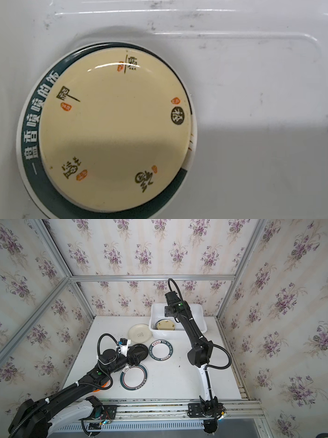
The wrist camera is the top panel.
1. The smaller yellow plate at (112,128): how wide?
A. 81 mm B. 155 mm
B.
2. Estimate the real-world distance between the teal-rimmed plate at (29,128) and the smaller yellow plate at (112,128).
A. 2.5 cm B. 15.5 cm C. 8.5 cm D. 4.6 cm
C.
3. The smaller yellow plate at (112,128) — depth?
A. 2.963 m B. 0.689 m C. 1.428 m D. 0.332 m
D.
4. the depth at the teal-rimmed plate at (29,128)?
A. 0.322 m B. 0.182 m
A.
